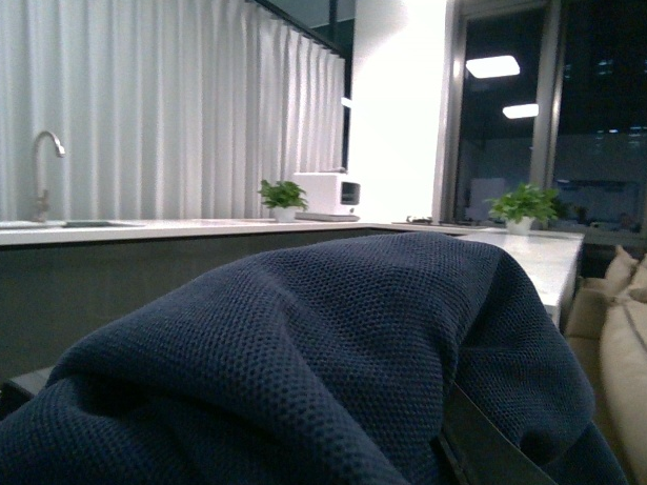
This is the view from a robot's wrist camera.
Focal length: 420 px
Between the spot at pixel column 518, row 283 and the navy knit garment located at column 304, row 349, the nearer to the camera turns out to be the navy knit garment located at column 304, row 349.
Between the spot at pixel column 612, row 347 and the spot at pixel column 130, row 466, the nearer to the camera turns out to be the spot at pixel column 130, row 466.
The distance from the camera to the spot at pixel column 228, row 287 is 8 centimeters.
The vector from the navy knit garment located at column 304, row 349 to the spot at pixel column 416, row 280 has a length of 3 centimeters.
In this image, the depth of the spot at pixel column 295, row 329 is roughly 7 centimeters.
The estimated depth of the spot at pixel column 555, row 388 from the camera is 9 centimeters.
